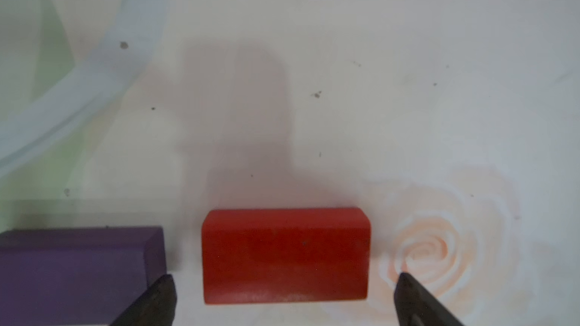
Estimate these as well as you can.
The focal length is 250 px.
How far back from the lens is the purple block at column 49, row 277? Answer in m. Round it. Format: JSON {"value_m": 0.09}
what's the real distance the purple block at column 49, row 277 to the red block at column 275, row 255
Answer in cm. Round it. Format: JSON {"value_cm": 8}
